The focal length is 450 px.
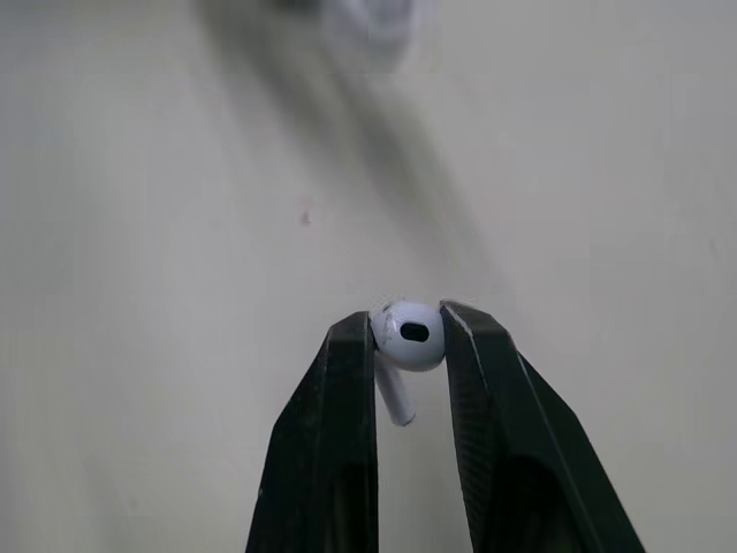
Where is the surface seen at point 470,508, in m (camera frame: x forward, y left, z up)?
(0.074, -0.016, -0.038)

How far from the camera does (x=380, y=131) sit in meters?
0.274

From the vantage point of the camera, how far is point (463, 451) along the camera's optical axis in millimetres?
75

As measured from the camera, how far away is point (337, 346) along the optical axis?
0.077 meters

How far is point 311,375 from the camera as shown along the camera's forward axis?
7.5 cm

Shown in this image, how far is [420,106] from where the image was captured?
28.1 cm

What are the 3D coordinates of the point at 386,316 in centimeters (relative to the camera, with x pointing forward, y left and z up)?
(9.7, -0.3, -0.8)

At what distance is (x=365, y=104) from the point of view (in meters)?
0.278

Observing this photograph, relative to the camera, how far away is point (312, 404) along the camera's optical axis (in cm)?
6.9

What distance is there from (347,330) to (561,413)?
0.125 ft

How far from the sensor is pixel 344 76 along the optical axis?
281mm

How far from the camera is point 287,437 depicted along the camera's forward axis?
0.066 meters

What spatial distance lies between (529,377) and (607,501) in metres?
0.019

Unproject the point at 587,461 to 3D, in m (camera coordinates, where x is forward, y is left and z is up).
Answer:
(0.062, -0.030, -0.025)
